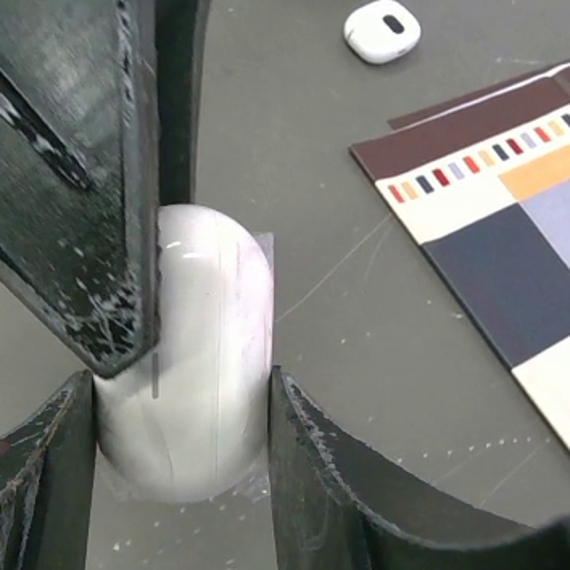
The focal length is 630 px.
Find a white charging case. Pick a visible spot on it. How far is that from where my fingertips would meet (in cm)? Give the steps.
Where the fingertips would meet: at (186, 387), depth ≈ 14.9 cm
White charging case: at (384, 31), depth ≈ 45.0 cm
Ahead = object depth - fingertip depth = 45.0 - 14.9 = 30.1 cm
Right of the fingertips ≈ 13.4 cm
Down from the fingertips ≈ -21.4 cm
Straight-line distance = sqrt(ahead^2 + right^2 + down^2) = sqrt(30.1^2 + 13.4^2 + (-21.4)^2) = 39.3 cm
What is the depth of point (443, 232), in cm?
40.7
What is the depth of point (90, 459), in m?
0.130
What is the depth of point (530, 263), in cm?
40.6
